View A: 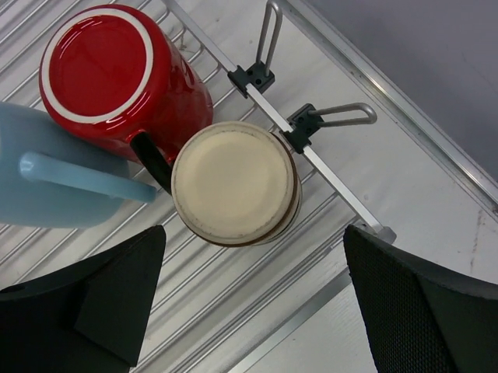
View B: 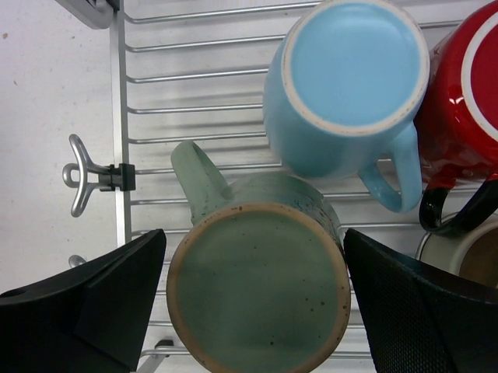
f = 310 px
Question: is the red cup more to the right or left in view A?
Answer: left

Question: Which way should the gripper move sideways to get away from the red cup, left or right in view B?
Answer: left

